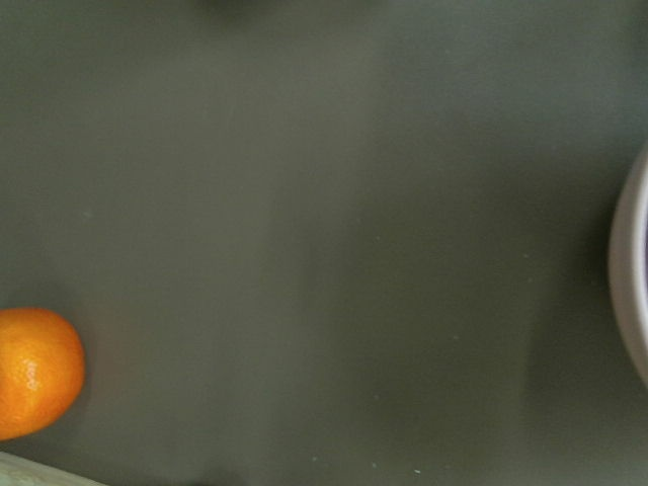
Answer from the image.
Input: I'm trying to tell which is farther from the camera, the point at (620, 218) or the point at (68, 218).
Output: the point at (68, 218)
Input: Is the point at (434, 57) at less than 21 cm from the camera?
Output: no
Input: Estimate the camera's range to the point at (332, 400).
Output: 26.7 cm
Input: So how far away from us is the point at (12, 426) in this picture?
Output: 25.3 cm
